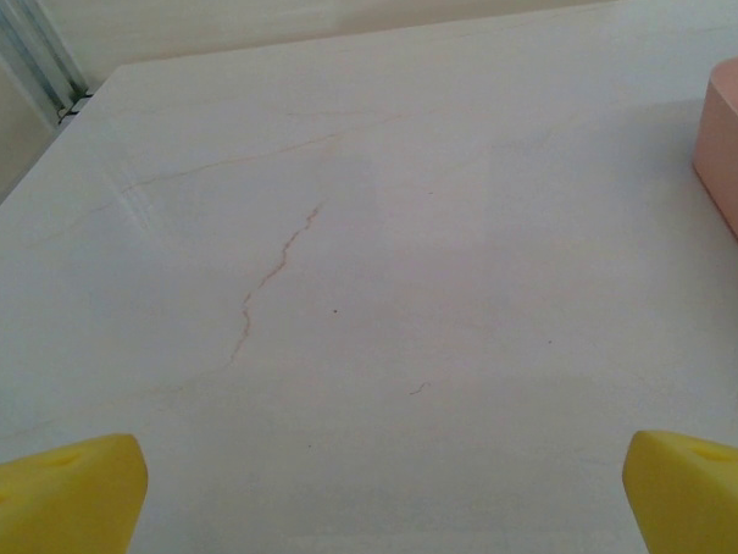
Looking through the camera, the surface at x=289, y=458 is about 162mm away.
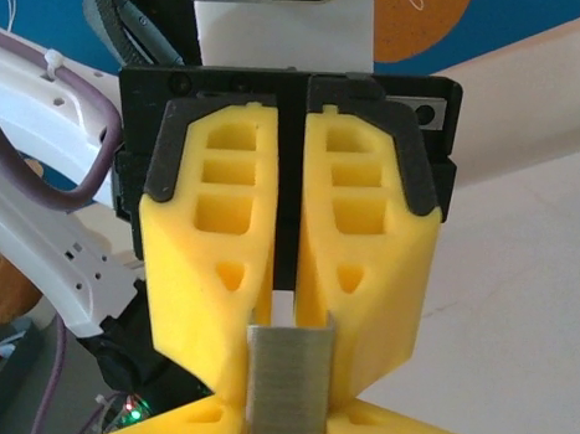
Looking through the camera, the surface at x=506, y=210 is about 561mm away.
